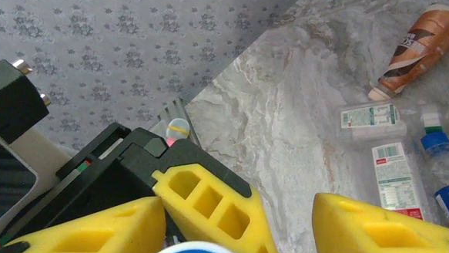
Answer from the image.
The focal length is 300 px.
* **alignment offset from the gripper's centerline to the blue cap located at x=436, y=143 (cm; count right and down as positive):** 25.4, 14.4
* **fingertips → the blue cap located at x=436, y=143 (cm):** 38.2
